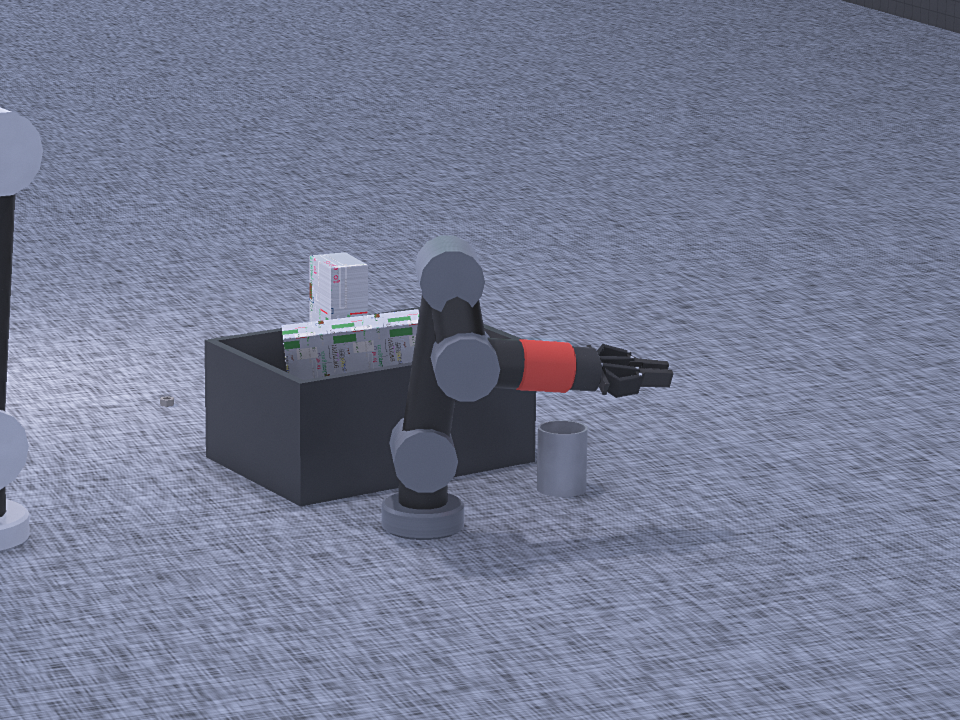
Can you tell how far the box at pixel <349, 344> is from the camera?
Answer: 4.01 m, roughly.
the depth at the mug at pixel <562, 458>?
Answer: It's roughly 3.95 m from the lens.
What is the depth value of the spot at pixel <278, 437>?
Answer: About 3.93 m.
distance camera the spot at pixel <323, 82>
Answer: The depth is 7.01 m.
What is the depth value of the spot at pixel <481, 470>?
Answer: Depth: 4.06 m.
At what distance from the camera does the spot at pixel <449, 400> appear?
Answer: It's roughly 3.76 m from the lens.
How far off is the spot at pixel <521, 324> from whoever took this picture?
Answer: Depth: 4.84 m.
